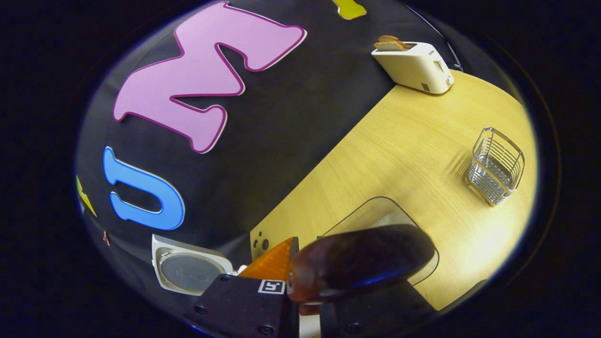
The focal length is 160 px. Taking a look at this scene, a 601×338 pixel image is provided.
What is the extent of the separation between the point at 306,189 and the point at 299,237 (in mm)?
186

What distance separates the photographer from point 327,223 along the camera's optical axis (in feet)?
1.29

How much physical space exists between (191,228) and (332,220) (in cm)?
49.8

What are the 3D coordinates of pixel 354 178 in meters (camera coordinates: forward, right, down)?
(0.400, 0.144, 0.030)

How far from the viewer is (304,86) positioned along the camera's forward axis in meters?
0.31

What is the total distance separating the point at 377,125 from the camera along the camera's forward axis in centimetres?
41.3

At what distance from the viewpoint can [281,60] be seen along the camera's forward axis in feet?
0.78

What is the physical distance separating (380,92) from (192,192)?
66.6cm

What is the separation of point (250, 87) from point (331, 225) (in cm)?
41.3

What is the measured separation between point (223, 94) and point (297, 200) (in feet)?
1.44

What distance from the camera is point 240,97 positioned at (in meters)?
0.26

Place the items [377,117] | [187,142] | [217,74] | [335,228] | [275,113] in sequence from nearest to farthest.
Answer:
[217,74]
[187,142]
[275,113]
[335,228]
[377,117]

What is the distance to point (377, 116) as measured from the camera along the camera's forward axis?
1.394 feet

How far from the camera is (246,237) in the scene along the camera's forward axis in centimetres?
64.2

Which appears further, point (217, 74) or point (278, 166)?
point (278, 166)

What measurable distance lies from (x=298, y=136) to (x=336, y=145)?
0.17 metres

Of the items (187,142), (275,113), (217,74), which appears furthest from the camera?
(275,113)

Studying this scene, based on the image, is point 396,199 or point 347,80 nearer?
point 396,199

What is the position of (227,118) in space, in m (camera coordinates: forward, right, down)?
(0.275, -0.146, -0.115)

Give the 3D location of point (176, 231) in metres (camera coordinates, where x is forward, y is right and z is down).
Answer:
(0.373, -0.440, 0.247)

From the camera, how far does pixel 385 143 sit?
36.6 centimetres

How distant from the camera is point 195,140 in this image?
0.27 m

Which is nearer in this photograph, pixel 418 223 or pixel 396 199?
pixel 418 223
